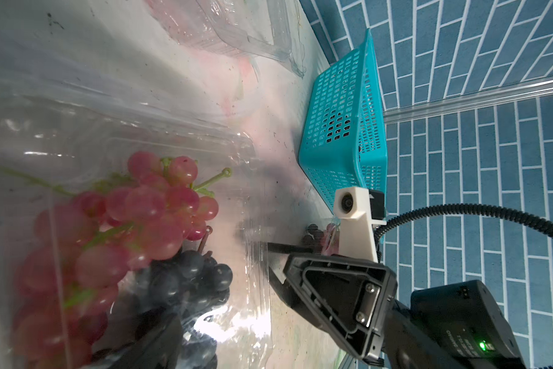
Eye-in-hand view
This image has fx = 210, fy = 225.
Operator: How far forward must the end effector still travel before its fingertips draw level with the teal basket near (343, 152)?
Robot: 0.213 m
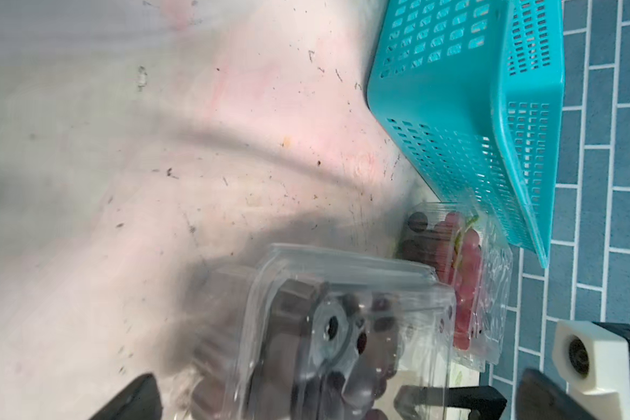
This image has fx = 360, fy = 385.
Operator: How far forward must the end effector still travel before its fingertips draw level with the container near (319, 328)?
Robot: 0.045 m
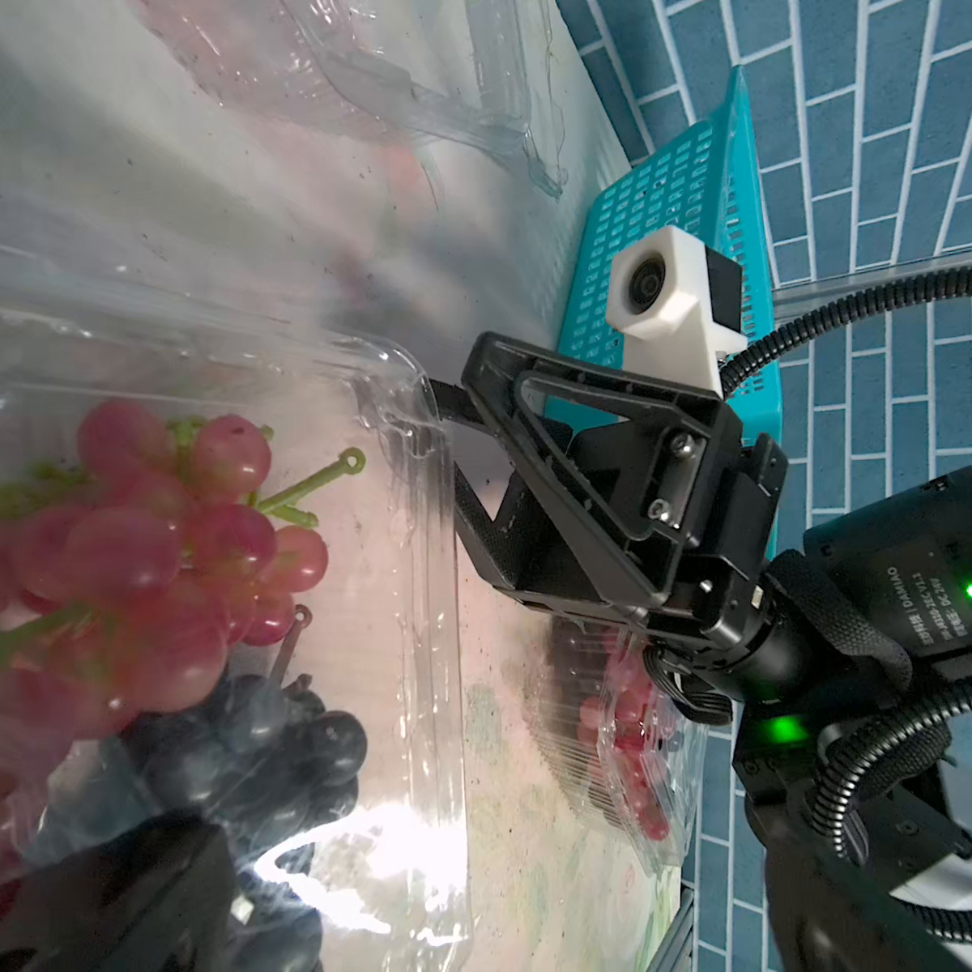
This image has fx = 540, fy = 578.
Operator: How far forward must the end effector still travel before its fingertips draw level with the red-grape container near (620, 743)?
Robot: 0.151 m
